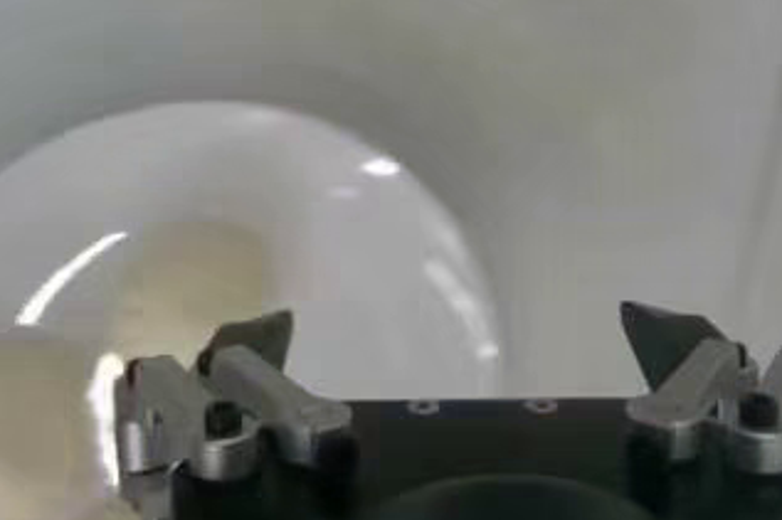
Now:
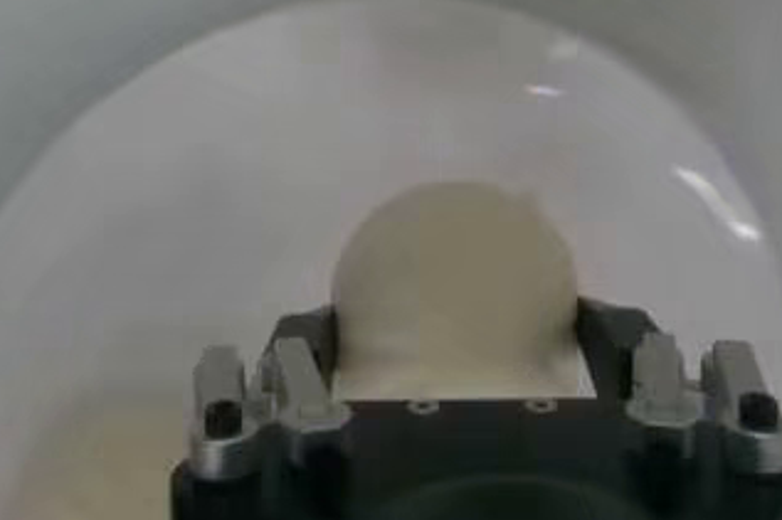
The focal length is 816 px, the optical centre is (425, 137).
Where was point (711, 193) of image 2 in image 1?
[455, 286]
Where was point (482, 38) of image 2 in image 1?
[324, 149]
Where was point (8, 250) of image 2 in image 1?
out of view
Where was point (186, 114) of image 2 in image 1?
[109, 156]
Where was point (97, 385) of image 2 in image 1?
out of view
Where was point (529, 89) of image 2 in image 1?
[348, 190]
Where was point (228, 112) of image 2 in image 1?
[138, 161]
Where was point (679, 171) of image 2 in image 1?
[437, 266]
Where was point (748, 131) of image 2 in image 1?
[496, 248]
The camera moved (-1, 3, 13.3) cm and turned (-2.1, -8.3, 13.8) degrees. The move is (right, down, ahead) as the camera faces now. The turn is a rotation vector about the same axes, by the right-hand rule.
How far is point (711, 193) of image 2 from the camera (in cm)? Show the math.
In image 1: (455, 286)
Lens distortion: small
With the camera's turn undone = (455, 286) rotated by (2.1, 8.3, -13.8) degrees = (605, 232)
Disparity in x = 605 − 711 = -106 px
Pixels from centre = 605 − 425 = 180 px
Depth = (focal length × move right − pixels from centre × move ahead) / disparity = (816 × (-1) − 180 × 13.3) / (-106) = (-816 − 2394) / (-106) = -3210 / (-106) = 30.3 cm
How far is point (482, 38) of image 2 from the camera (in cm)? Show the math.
In image 1: (324, 149)
Lens distortion: small
With the camera's turn undone = (324, 149) rotated by (2.1, 8.3, -13.8) degrees = (444, 129)
Disparity in y = 129 − 38 = 91 px
Pixels from centre = 129 − 137 = -8 px
Depth = (focal length × move down − pixels from centre × move ahead) / disparity = (816 × 3 − (-8) × 13.3) / 91 = (2448 − (-106.4)) / 91 = 2554.4 / 91 = 28.1 cm
